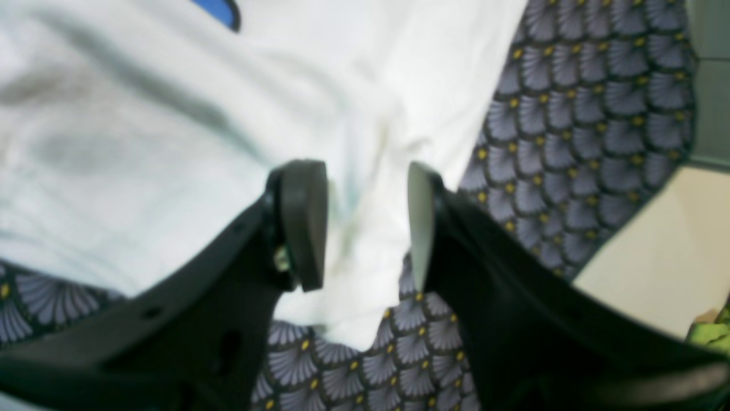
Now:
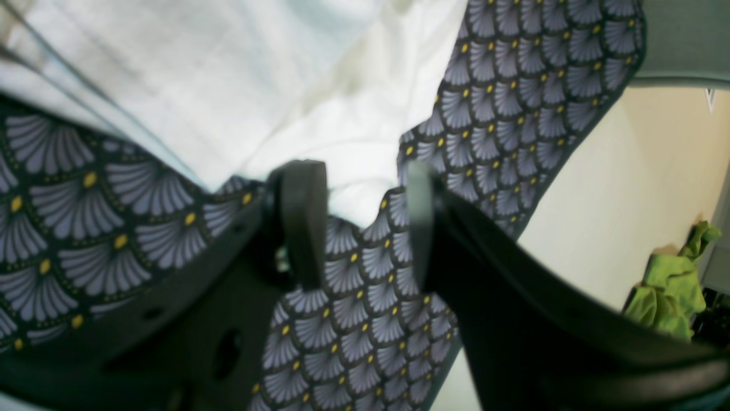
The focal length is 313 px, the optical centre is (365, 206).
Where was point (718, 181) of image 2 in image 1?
out of view
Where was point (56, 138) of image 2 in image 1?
[62, 296]
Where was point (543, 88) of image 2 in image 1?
[573, 182]
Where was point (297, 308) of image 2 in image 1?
out of view
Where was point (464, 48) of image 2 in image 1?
[484, 155]
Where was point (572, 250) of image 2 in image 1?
hidden
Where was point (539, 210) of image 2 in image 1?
hidden
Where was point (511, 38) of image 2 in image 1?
[538, 137]
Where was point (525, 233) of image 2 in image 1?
hidden
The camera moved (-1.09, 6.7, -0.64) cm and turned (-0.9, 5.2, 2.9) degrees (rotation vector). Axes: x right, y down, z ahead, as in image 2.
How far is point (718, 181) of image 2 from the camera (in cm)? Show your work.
In image 1: out of view, so can't triangulate
Depth ≈ 66.6 cm
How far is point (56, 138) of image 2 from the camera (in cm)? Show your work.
In image 1: (62, 296)
Lens distortion: small
With the camera's turn undone = (62, 296) rotated by (0.9, -5.2, -2.9) degrees = (9, 317)
Parallax in y = 317 − 138 = 179 px
Pixels from centre = 317 − 206 = 111 px
Depth = (focal length × move down − pixels from centre × move ahead) / parallax = (313 × 6.7 − 111 × (-0.64)) / 179 = (2097.1 − (-71.04)) / 179 = 2168.14 / 179 = 12.1 cm
